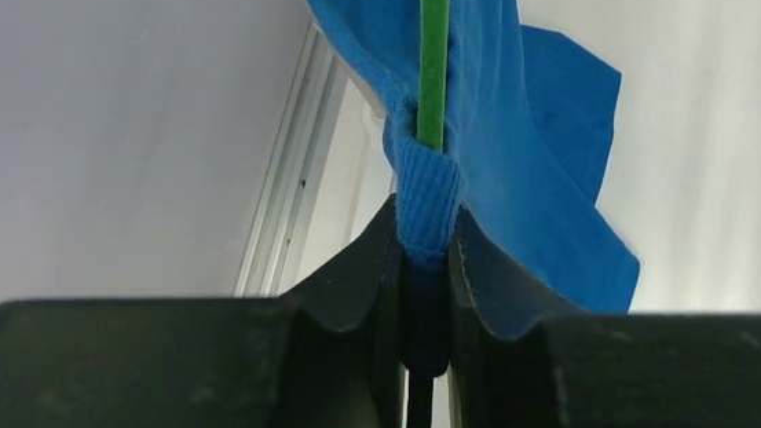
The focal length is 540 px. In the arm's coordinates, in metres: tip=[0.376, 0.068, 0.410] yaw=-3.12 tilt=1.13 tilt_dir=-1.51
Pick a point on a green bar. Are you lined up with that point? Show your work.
Green bar: at (425, 123)
Where the gripper would land if lowered straight down: (426, 203)
Offset right in the picture ≈ 0.004 m
Offset up in the picture ≈ 0.012 m
Picture right, in the arm's axes = (cos(yaw), sin(yaw)) = (cos(-3.12), sin(-3.12)) = (-1.000, -0.022)
Picture up, in the arm's axes = (-sin(yaw), cos(yaw)) = (0.022, -1.000)
Move = offset right * picture right + offset up * picture up = 0.004 * (-1.000, -0.022) + 0.012 * (0.022, -1.000) = (-0.004, -0.012) m
Goal = tip + move = (0.376, 0.068) + (-0.004, -0.012) = (0.372, 0.056) m
Distance to move = sqrt((-0.004)^2 + (-0.012)^2) = 0.013 m
Lined up (within 0.02 m)? 0.013 < 0.02, so yes
